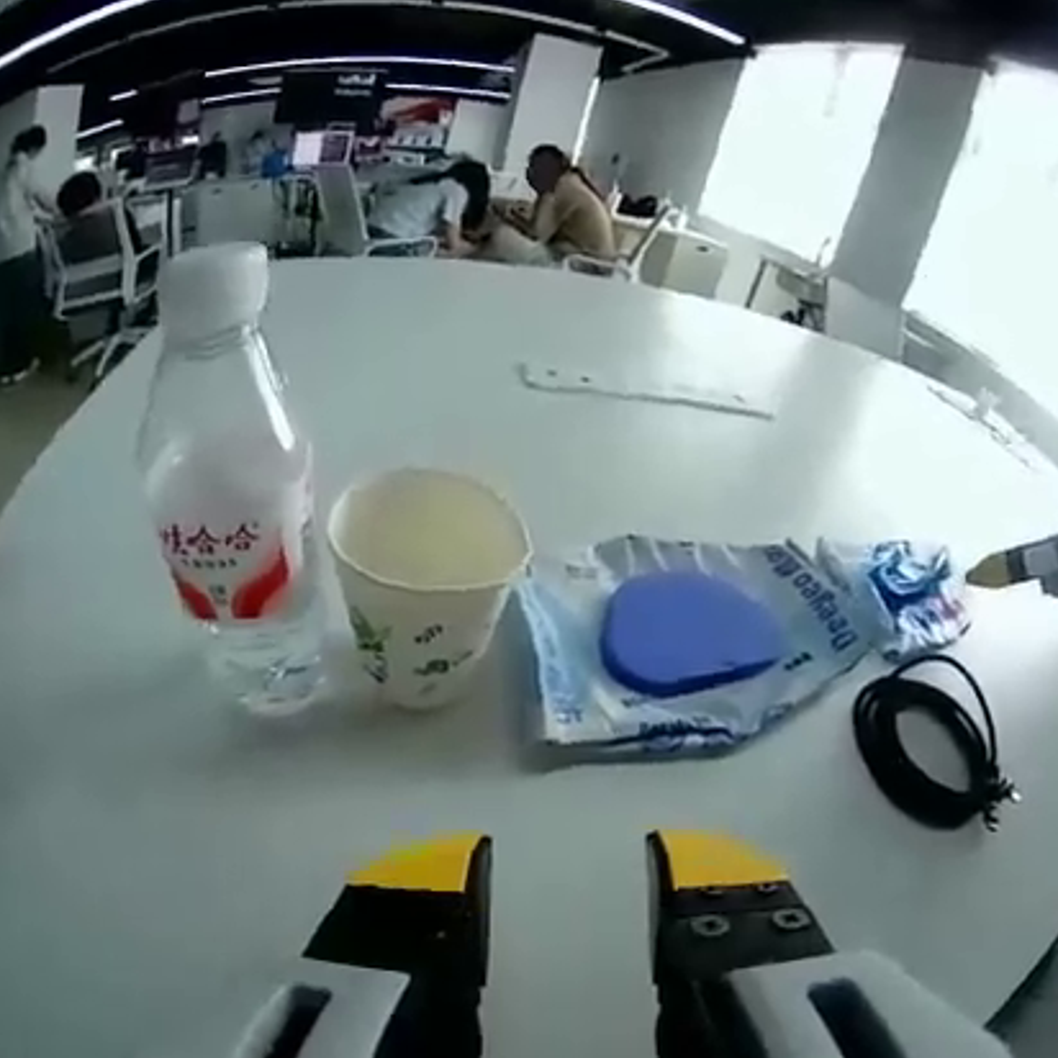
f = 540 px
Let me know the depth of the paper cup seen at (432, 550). 0.207 metres.
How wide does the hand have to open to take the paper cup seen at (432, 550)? 0.065 metres.
